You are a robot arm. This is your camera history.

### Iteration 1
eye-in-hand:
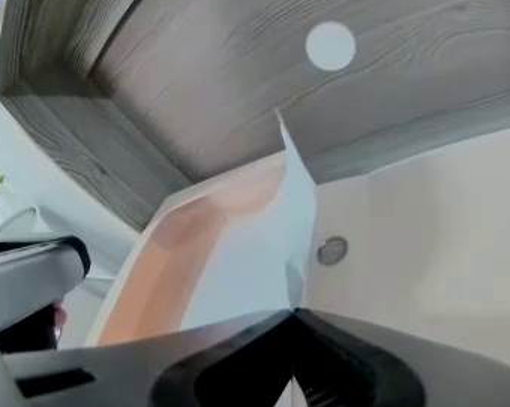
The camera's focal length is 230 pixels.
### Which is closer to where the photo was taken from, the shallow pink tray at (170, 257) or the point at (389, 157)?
point at (389, 157)

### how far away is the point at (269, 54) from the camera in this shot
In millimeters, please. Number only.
213


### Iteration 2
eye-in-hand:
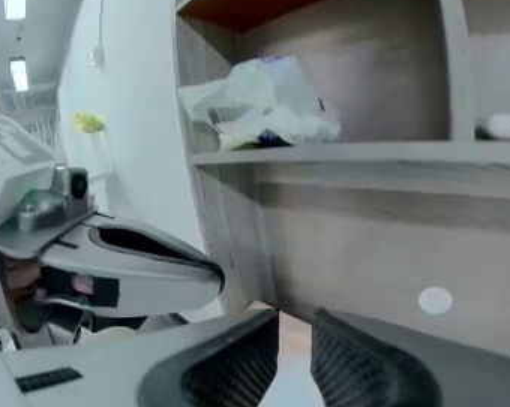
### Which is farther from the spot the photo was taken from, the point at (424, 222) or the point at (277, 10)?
point at (277, 10)

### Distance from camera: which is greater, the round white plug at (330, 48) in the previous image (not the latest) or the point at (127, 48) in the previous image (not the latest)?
point at (127, 48) in the previous image (not the latest)

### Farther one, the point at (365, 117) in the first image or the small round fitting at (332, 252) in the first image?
point at (365, 117) in the first image

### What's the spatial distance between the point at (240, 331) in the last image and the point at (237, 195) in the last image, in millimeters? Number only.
306

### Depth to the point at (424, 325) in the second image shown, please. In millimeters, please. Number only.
264

